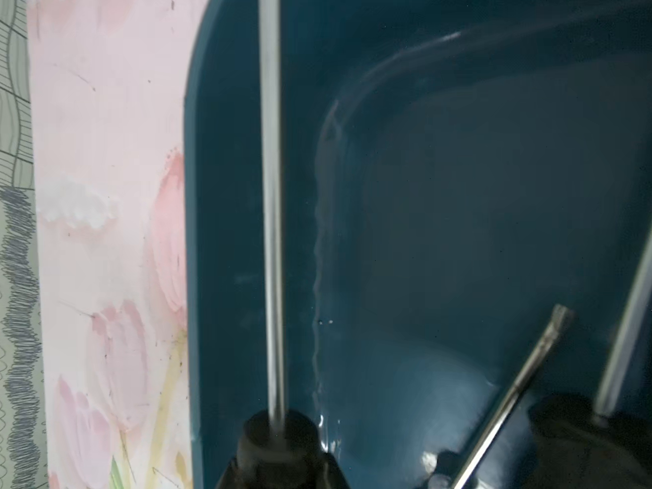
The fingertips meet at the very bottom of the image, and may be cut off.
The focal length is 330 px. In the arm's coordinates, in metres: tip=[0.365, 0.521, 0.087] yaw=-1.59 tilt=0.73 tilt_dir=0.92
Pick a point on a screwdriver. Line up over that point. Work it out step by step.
Screwdriver: pixel (601, 454)
Spot straight below the gripper: (361, 402)
Gap right in the image ≈ 0.071 m
Gap up in the image ≈ 0.012 m, after correcting for the viewing angle (in raw pixels, the point is below the landing spot)
Image right, in the arm's axes = (cos(yaw), sin(yaw)) = (cos(-1.59), sin(-1.59)) = (-0.019, -1.000)
Image up, in the arm's axes = (-sin(yaw), cos(yaw)) = (1.000, -0.019)
Move = gap right * image right + gap up * image up = 0.071 * (-0.019, -1.000) + 0.012 * (1.000, -0.019) = (0.011, -0.071) m
Goal = tip + move = (0.365, 0.521) + (0.011, -0.071) = (0.376, 0.450) m
Length of the move = sqrt(0.011^2 + (-0.071)^2) = 0.072 m
Lined up already (within 0.02 m)? 0.072 >= 0.02, so no
